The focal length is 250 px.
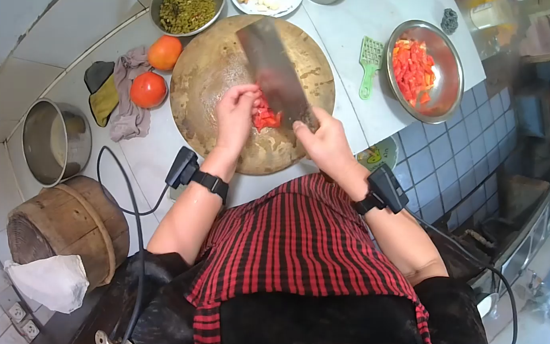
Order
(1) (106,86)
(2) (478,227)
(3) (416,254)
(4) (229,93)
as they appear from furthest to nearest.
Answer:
(2) (478,227)
(1) (106,86)
(4) (229,93)
(3) (416,254)

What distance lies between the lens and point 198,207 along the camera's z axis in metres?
0.363

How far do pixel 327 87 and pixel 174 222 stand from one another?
0.422 metres

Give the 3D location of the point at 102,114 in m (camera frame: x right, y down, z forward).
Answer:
(-0.459, -0.141, 0.519)

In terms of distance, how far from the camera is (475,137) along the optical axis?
4.883ft

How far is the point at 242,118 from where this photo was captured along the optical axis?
393mm

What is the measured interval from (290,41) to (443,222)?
1836 mm

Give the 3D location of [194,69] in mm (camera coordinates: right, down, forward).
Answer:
(-182, -226, 494)

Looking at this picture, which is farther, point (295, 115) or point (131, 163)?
point (131, 163)

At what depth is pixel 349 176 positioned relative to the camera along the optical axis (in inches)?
14.09

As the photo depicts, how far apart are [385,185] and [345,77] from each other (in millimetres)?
364

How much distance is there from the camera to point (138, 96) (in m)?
0.486

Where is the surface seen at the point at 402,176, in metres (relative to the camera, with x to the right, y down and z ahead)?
(0.842, 0.046, 1.468)

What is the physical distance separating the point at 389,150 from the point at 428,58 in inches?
26.54

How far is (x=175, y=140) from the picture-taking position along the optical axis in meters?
0.561

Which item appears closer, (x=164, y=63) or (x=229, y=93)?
(x=229, y=93)

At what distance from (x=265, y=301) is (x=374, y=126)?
21.39 inches

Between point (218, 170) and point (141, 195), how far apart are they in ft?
1.175

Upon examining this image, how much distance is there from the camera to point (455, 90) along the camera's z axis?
56.9 cm

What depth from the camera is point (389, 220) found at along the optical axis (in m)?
0.336

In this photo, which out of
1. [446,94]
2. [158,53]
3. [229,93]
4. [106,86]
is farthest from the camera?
[446,94]

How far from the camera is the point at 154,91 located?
0.495 m
